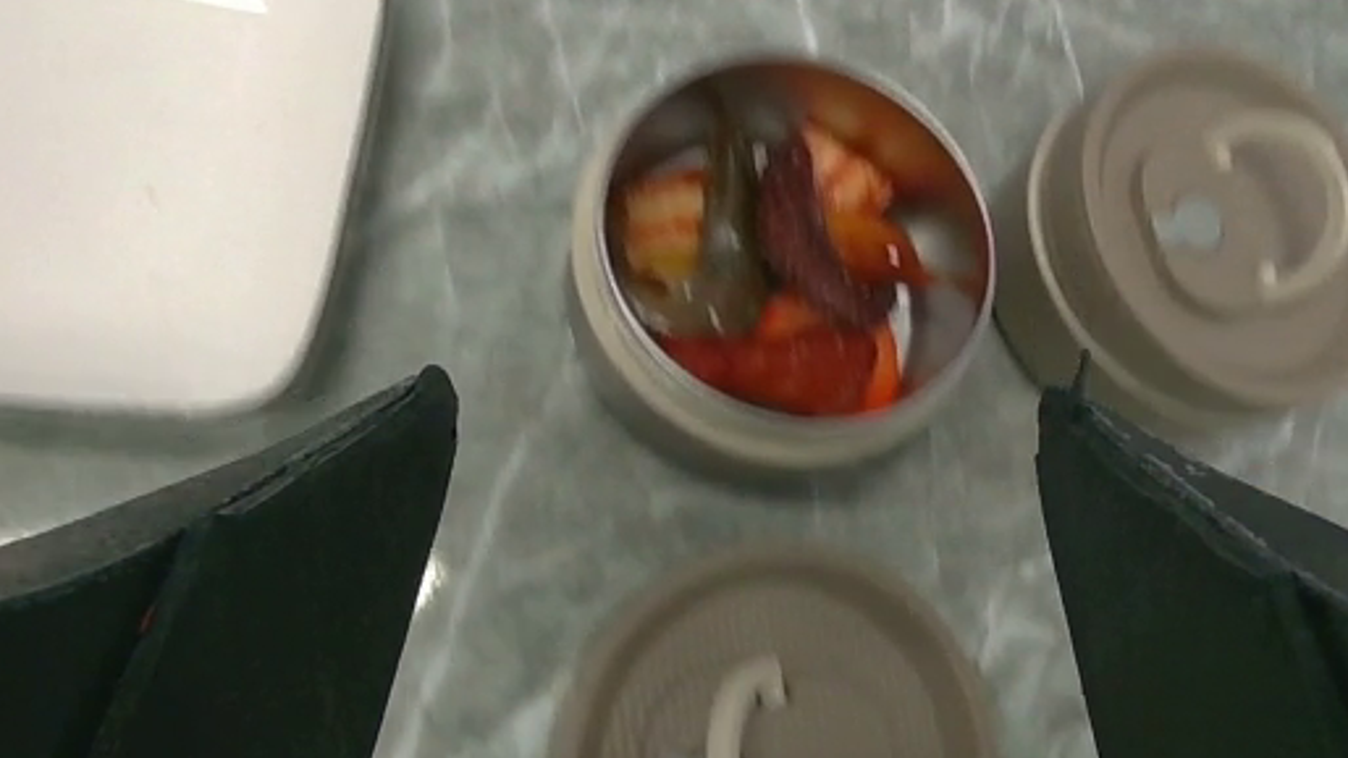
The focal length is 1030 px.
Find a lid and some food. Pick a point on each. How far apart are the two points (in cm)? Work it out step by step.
Lid: pixel (772, 735), depth ≈ 25.6 cm
Food: pixel (767, 276), depth ≈ 28.7 cm
Offset across the image ≈ 11.5 cm
Depth offset = 28.7 − 25.6 = 3.1 cm
Total distance = √(offset across the image² + depth offset²) = √(11.5² + 3.1²) = 11.9 cm
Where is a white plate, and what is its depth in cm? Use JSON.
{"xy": [166, 27], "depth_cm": 27.6}
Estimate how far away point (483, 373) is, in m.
0.285
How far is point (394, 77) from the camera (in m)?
0.311
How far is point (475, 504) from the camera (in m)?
0.272
